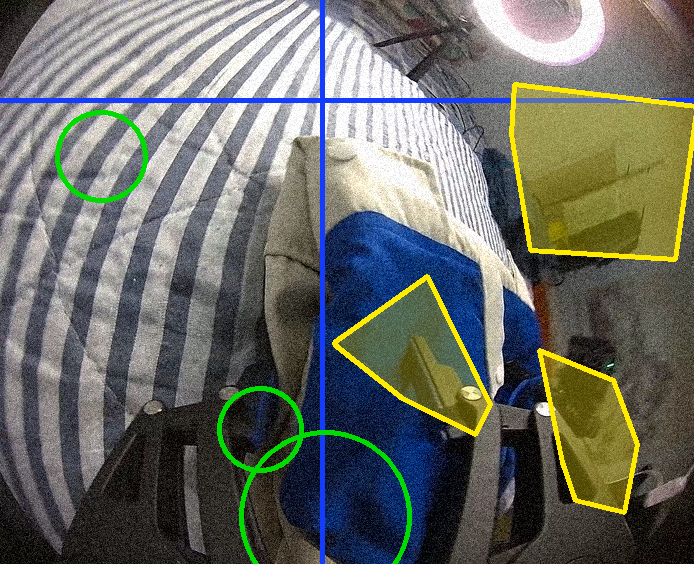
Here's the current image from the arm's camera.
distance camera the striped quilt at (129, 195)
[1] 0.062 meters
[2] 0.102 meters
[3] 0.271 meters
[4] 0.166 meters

2

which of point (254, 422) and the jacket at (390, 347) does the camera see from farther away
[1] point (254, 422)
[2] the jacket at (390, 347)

2

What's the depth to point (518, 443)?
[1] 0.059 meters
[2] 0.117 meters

1

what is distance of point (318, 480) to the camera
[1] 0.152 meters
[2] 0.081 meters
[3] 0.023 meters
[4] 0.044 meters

2

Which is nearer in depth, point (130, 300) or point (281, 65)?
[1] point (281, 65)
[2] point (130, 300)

2

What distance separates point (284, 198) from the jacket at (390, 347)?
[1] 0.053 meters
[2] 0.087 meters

2

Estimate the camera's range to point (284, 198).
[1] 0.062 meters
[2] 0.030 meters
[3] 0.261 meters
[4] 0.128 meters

4

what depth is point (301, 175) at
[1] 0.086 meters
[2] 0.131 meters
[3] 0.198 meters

2

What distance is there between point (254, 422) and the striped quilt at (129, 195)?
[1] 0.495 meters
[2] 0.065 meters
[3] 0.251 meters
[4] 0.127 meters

4

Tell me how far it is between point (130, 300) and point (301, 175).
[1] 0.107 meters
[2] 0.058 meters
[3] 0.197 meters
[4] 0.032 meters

1

